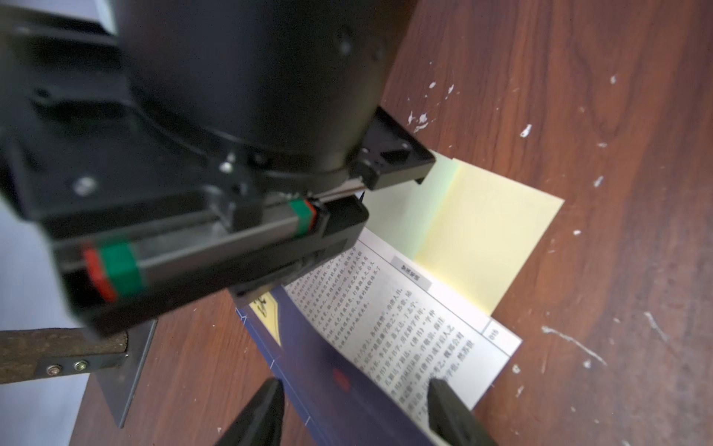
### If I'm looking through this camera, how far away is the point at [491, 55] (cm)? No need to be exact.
16

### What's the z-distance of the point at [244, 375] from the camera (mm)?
223

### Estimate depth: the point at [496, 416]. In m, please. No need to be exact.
0.13

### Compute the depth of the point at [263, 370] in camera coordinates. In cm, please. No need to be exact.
21

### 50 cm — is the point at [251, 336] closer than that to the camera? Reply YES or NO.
YES

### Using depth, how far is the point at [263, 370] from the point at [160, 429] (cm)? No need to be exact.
18

